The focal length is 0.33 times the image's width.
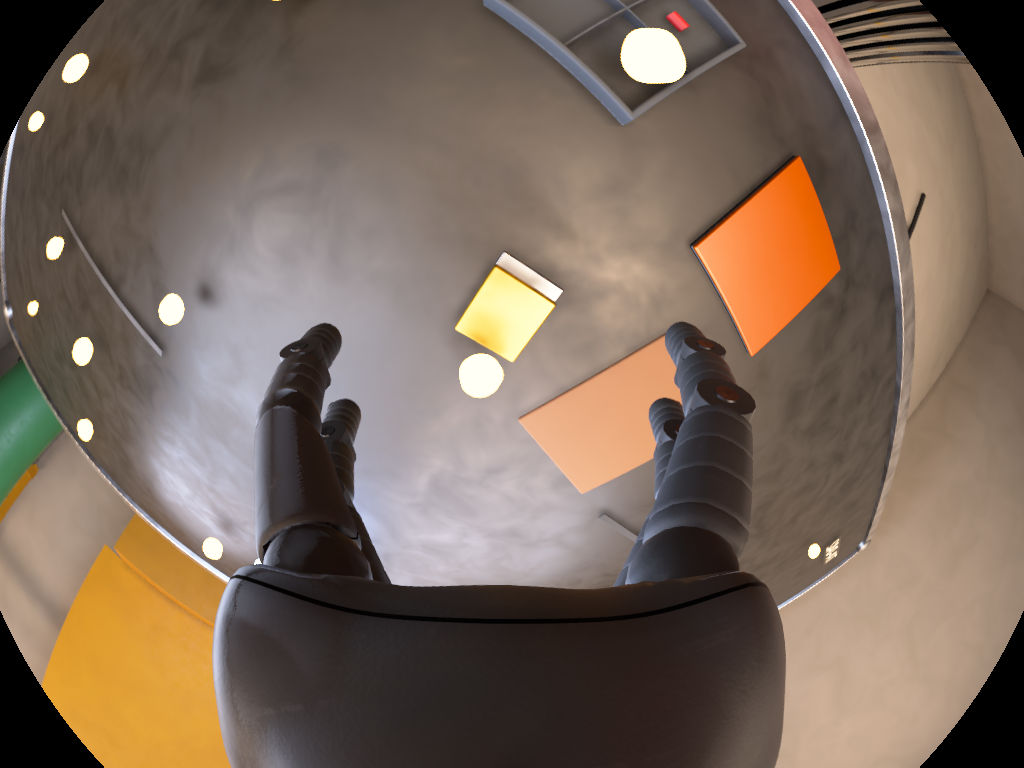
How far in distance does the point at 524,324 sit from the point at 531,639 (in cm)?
21.4

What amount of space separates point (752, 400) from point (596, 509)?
1.024 feet

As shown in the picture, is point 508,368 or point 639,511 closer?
point 508,368

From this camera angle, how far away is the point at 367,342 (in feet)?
0.80

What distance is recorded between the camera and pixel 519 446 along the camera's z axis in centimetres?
29.9

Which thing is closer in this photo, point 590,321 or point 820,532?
point 590,321

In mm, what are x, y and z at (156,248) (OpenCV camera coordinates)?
(-350, -133, 178)

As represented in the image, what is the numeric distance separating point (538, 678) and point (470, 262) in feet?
0.73

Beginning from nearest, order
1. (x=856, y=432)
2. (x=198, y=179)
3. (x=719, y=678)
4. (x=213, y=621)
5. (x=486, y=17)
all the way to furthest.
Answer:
(x=719, y=678) → (x=486, y=17) → (x=198, y=179) → (x=856, y=432) → (x=213, y=621)

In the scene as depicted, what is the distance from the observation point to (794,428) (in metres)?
0.30

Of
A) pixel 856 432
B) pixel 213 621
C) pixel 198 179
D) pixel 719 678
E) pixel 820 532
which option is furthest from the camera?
pixel 213 621

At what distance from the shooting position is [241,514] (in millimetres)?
378

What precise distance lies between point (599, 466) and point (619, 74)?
0.32 metres

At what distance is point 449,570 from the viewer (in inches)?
16.59

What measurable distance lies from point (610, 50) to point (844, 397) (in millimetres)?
460

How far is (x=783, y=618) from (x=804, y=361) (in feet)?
10.13

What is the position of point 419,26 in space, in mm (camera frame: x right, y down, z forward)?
(-60, -233, 125)

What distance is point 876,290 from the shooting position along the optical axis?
21.1 centimetres

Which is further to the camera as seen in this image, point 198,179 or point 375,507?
point 375,507

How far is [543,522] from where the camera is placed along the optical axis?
36.1 centimetres

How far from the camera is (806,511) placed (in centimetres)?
41.6

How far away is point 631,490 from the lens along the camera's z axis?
1.107 feet

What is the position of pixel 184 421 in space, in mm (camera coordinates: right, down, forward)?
(-420, 48, 285)
